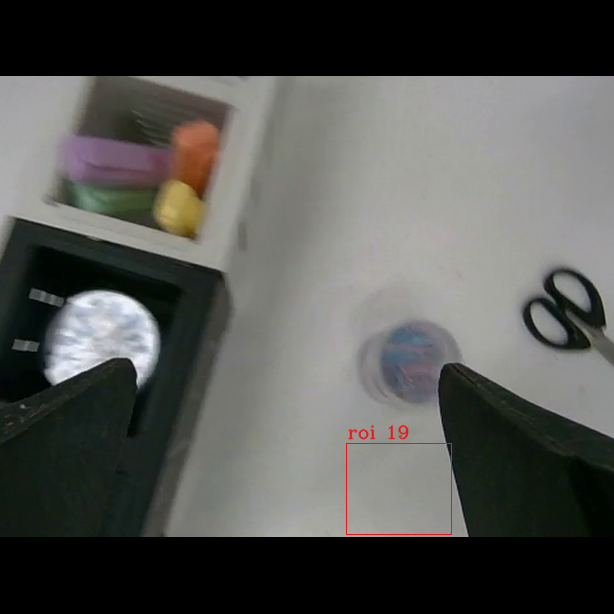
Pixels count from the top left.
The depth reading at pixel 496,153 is 41 cm.
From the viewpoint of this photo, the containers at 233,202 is 26 cm away.
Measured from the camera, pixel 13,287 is 24 cm away.
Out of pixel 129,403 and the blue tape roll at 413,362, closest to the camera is pixel 129,403.
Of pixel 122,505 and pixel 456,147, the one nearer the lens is pixel 122,505.
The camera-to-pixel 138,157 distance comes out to 26 cm.
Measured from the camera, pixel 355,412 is 38 cm away.
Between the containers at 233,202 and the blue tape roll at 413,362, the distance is 17 cm.
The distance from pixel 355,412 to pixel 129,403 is 25 cm.
